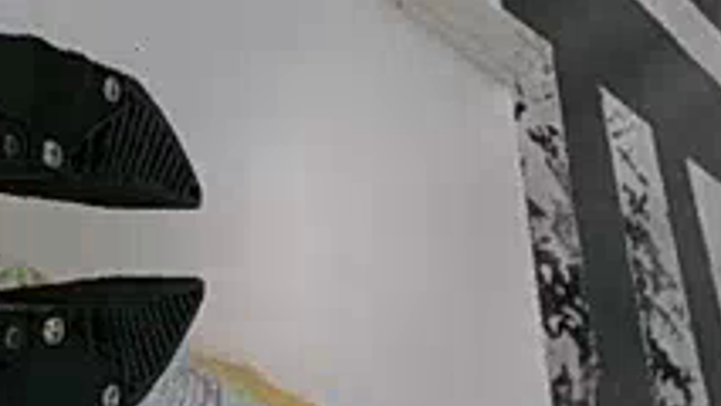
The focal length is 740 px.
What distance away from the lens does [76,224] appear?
1.087ft

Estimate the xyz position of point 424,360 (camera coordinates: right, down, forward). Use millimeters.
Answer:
(40, 97, 447)

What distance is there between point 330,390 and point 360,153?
160 millimetres

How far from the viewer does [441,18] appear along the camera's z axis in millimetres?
592

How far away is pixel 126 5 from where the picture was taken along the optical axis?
1.315 ft

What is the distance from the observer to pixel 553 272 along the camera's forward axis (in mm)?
2059

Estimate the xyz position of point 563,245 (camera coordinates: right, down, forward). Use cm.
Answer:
(61.1, 12.7, 215.5)

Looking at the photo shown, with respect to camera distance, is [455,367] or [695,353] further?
[695,353]

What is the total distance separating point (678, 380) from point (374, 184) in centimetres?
224.5

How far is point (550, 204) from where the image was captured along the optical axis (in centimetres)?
219.2

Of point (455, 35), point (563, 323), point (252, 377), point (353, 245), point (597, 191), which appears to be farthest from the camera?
point (597, 191)

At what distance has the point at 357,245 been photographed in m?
0.45

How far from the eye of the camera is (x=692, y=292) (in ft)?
8.88

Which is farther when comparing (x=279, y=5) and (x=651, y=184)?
(x=651, y=184)

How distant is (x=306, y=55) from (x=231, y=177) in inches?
4.65

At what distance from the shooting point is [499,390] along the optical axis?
484 mm

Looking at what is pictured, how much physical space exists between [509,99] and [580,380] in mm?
1508

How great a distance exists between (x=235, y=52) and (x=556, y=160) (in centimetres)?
200.8

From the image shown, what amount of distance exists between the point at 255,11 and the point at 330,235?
0.480 feet

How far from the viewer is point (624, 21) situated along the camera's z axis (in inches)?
129.53

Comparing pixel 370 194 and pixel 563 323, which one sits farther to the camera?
pixel 563 323

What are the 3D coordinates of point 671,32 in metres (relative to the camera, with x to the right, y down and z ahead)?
(1.640, -0.902, 3.763)

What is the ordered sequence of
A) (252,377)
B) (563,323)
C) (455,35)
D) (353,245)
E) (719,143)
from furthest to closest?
(719,143) > (563,323) > (455,35) > (353,245) > (252,377)
